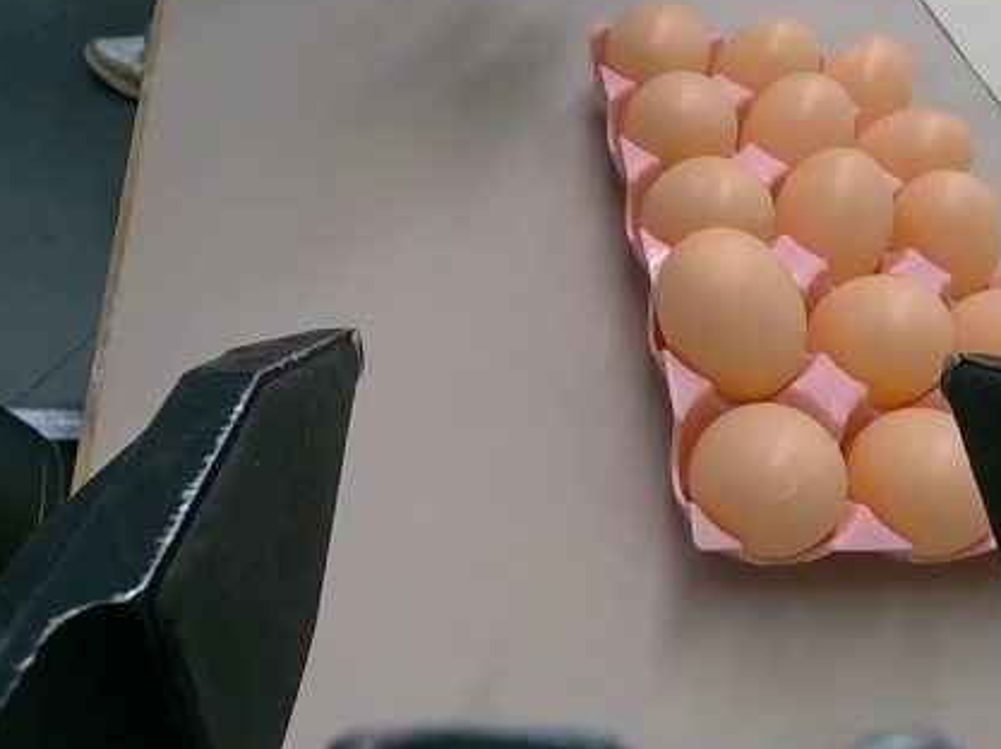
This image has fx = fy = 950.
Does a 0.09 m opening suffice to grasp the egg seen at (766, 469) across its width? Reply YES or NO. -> YES
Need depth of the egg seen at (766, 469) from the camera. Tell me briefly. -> In this image, the depth of the egg seen at (766, 469) is roughly 0.229 m.
